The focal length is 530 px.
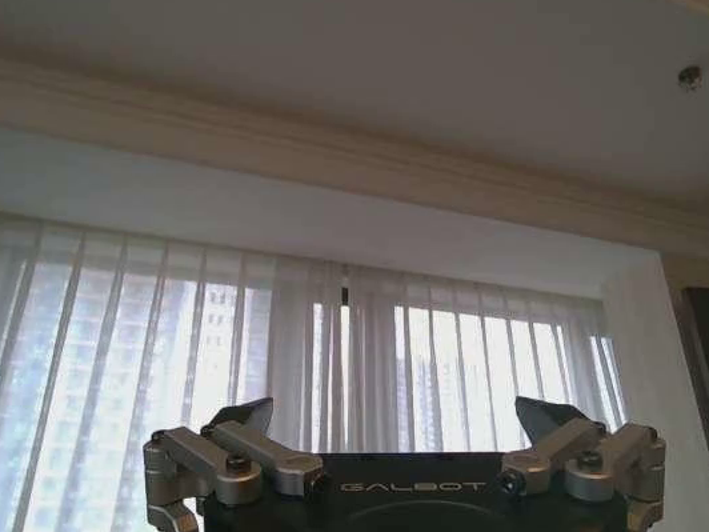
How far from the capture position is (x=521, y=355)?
3.128 meters

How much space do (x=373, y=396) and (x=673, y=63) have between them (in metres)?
1.947

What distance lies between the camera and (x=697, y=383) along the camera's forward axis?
2.219 meters

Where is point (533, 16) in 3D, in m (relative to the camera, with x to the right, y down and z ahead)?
(0.547, -0.760, 1.609)

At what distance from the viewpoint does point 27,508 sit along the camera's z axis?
2049 millimetres

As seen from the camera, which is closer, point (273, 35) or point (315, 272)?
point (273, 35)

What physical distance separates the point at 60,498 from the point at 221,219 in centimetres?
131.4

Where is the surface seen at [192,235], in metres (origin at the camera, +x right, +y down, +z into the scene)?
(-0.765, -0.144, 2.513)

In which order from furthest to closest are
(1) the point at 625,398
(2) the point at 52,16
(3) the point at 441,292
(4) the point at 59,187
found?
(3) the point at 441,292 > (1) the point at 625,398 > (4) the point at 59,187 > (2) the point at 52,16

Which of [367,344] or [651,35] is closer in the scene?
[651,35]

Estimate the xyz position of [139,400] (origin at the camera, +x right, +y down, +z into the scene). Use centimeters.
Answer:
(-96.1, 60.2, 234.2)

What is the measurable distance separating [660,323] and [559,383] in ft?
2.741

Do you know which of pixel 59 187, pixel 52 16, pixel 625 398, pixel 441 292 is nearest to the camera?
pixel 52 16

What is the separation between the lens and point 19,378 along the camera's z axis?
2235mm

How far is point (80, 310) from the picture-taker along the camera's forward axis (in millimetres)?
2422

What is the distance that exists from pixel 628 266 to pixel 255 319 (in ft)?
6.379

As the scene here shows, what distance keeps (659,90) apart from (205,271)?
212.8 cm

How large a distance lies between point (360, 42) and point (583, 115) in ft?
3.016

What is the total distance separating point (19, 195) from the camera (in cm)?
218.6

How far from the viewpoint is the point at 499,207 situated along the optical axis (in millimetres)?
2298

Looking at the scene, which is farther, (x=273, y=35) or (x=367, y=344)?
(x=367, y=344)

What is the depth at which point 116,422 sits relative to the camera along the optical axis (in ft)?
7.466

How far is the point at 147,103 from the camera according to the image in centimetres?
191.4
